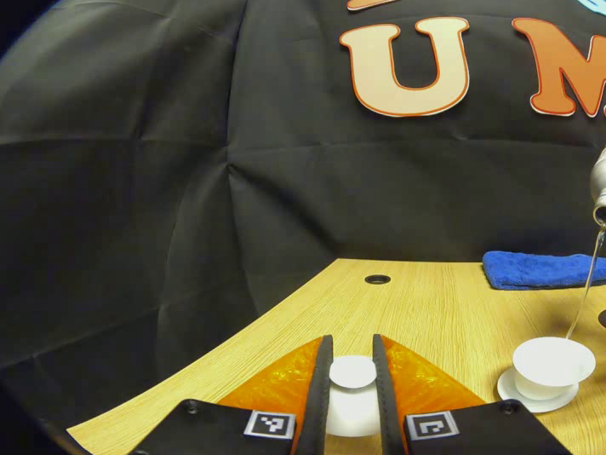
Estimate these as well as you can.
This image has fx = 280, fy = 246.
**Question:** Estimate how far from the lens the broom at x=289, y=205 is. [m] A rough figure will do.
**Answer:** Broom not found

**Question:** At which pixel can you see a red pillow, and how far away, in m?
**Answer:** Not visible

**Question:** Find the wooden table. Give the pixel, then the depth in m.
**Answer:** x=432, y=315, 0.39 m

